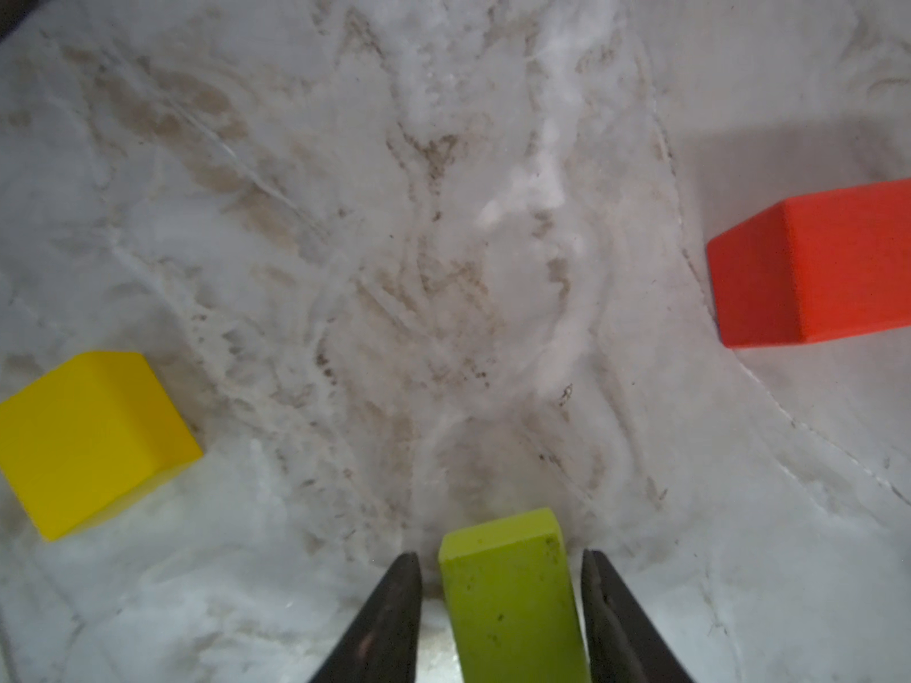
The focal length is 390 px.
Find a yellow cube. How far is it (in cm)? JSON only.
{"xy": [87, 437], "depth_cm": 8.6}
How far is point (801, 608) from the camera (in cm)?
10.9
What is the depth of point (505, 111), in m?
0.107
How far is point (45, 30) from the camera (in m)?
0.101
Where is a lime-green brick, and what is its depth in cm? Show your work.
Pixel: (501, 560)
Edges: (450, 618), (572, 594)
Span in pixels = sqrt((572 - 450)^2 + (618 - 594)^2) = 124 px
Physical span ≈ 2.6 cm
Distance from the camera = focal length * physical span / span in pixels = 390 * 2.6 / 124 = 8.2 cm
